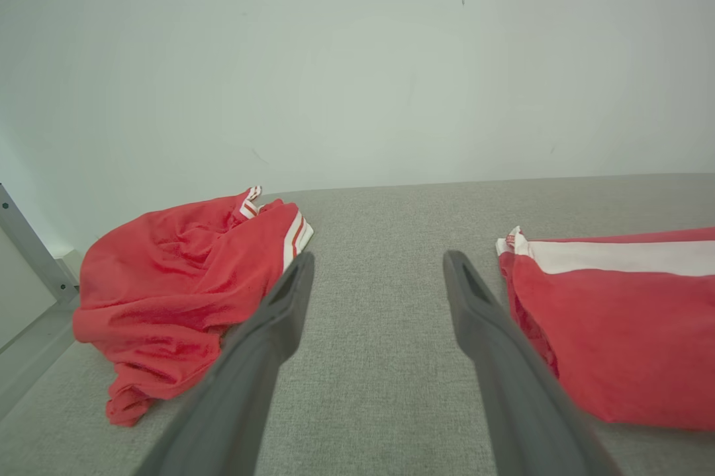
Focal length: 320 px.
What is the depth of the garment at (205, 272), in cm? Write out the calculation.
True span ≈ 21.8 cm
Endpoints: (94, 345), (299, 212)
Span in the image = √((299 − 94)² + (345 − 212)²) = 244 px
Depth = focal length × true span / span in the image = 320 × 21.8 / 244 = 28.6 cm
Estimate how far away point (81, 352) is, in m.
0.282
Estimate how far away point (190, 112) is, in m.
0.626
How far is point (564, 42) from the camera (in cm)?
52.9
